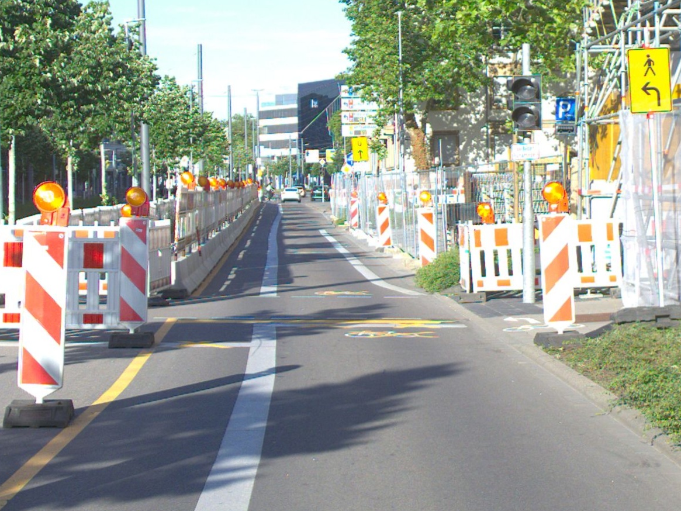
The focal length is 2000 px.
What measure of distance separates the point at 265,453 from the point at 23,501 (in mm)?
2082

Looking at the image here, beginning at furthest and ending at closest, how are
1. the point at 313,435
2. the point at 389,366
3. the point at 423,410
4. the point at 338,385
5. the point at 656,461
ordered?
the point at 389,366
the point at 338,385
the point at 423,410
the point at 313,435
the point at 656,461

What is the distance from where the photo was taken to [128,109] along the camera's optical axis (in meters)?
53.4

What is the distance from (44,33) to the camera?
1313 inches

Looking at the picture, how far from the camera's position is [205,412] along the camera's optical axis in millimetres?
13753

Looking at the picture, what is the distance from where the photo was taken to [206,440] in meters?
12.3

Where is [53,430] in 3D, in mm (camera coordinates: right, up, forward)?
(-1839, -1114, 12914)

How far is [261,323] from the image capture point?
23003 mm

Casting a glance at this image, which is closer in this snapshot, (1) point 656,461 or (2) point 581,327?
(1) point 656,461

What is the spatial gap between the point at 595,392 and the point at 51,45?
1937 cm

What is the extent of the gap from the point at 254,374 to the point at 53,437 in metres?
4.20

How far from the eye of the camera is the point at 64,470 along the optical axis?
11.0 metres

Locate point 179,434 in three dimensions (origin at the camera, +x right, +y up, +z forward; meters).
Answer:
(-1.00, -1.11, 12.58)

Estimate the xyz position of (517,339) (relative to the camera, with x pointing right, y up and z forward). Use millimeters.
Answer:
(1823, -858, 20630)

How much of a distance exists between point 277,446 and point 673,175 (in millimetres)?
10454

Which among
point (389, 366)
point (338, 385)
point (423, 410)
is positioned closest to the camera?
point (423, 410)

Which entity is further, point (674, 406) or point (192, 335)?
point (192, 335)

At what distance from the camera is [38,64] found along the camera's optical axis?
108 feet

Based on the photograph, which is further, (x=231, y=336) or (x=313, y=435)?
(x=231, y=336)

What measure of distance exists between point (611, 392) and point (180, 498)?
5.58 m

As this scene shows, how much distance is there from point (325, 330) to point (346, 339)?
1.48m

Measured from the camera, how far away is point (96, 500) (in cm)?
992

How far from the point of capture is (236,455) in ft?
38.0
